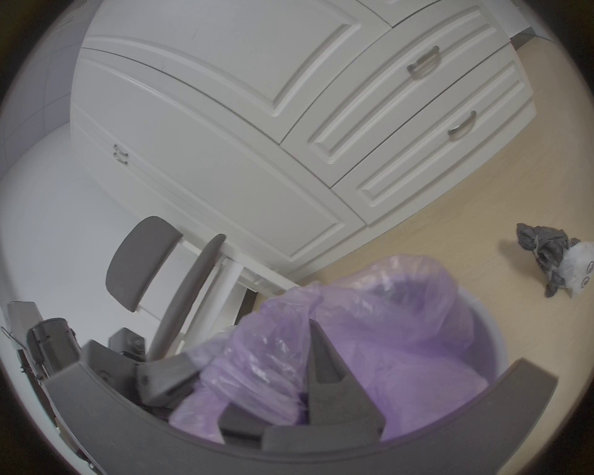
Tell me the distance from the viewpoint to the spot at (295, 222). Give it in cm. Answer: 54.9 centimeters.
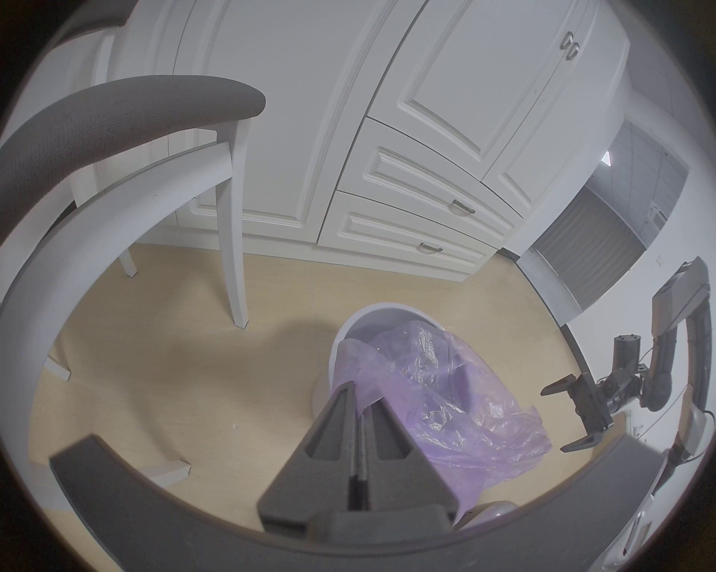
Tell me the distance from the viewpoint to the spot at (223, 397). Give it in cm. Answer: 29.9 centimeters.
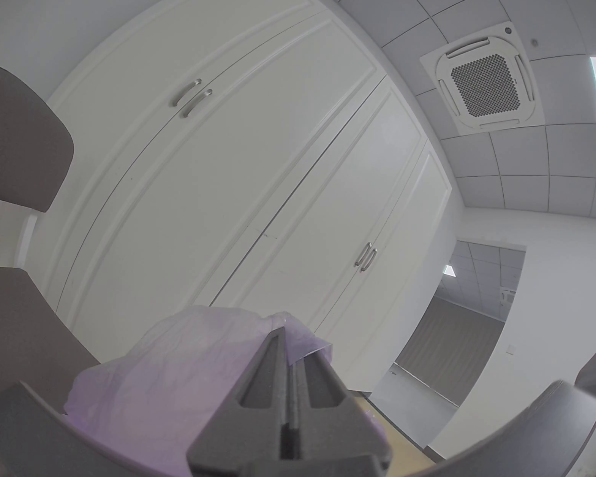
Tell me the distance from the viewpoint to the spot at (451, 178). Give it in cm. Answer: 205.4 centimeters.
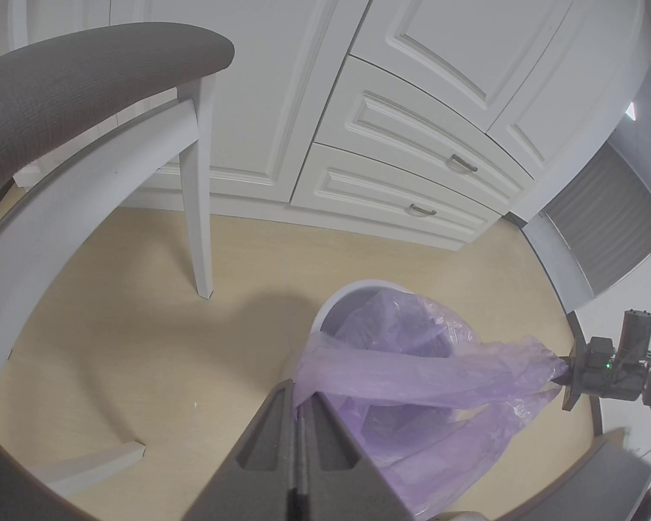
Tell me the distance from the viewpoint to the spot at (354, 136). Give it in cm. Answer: 44.2 centimeters.
